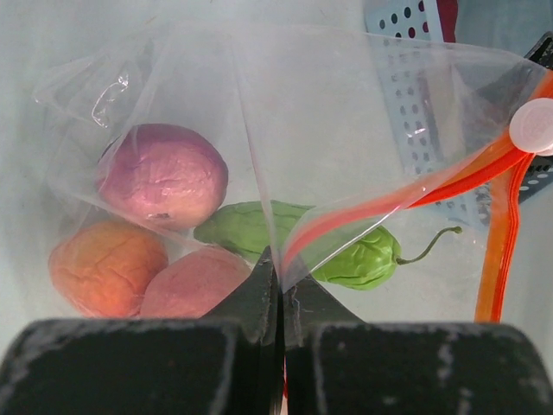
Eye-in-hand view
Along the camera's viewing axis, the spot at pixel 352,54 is 320 mm out.
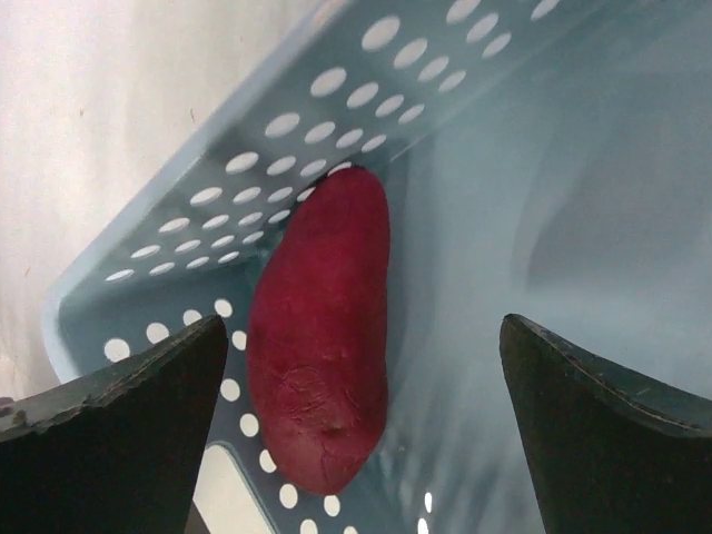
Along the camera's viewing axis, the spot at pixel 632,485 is 75 mm out.
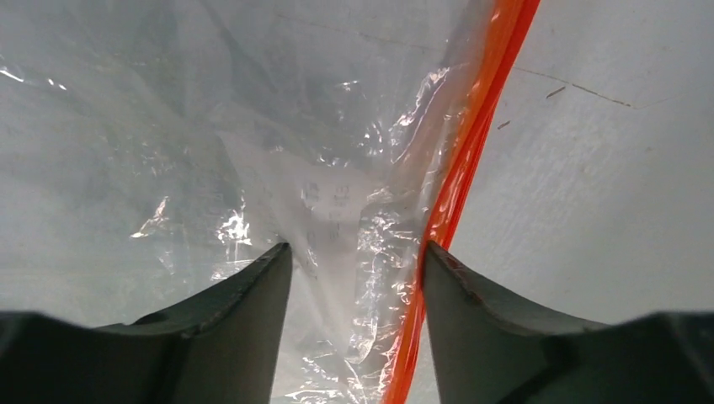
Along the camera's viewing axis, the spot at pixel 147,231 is 144 mm out.
